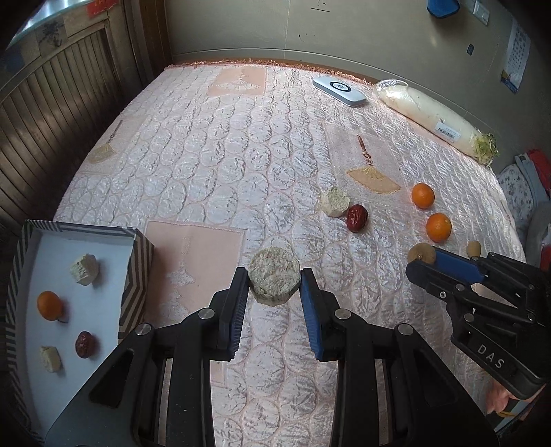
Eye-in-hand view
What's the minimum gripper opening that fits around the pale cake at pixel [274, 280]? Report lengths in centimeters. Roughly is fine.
3
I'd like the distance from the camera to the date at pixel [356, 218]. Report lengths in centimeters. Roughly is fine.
19
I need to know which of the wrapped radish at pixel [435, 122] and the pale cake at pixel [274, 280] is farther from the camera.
wrapped radish
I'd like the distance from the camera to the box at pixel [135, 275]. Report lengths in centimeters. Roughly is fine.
14
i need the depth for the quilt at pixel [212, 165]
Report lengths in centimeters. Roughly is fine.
23
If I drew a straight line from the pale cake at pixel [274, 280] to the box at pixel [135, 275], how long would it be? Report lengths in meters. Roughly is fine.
0.11
